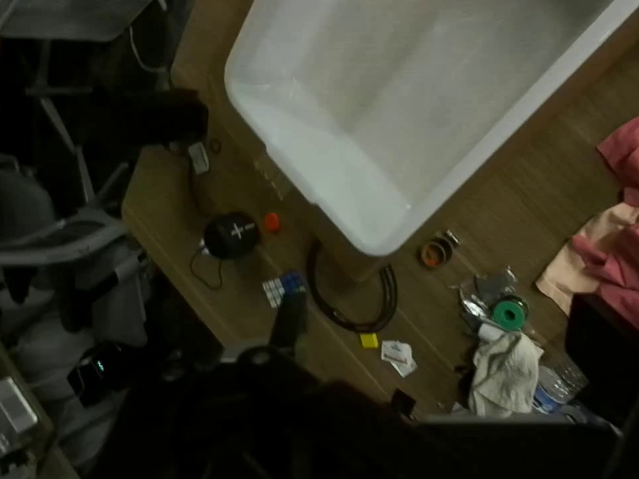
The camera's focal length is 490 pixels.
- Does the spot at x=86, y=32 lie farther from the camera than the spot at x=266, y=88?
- yep
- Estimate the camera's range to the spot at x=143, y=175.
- 130 centimeters
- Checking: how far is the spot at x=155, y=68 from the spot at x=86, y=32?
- 31 centimeters
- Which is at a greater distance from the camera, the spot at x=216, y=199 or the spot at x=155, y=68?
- the spot at x=155, y=68
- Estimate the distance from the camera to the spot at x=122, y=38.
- 237 centimeters
